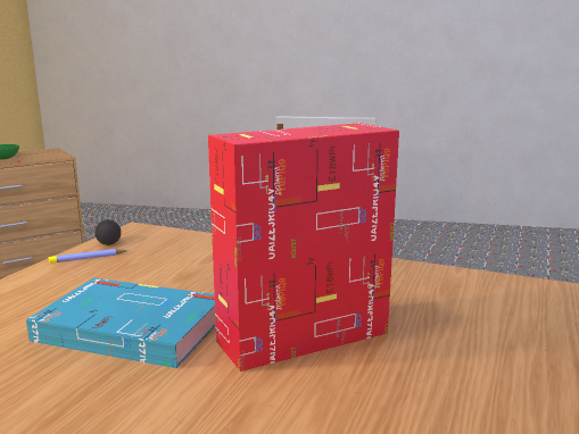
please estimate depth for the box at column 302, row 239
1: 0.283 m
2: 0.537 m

2

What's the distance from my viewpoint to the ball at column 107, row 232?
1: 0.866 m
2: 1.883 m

1

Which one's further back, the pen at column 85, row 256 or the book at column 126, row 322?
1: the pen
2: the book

1

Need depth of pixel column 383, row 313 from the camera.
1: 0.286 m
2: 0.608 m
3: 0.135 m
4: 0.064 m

2

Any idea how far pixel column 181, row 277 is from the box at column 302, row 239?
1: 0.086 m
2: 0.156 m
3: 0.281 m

3

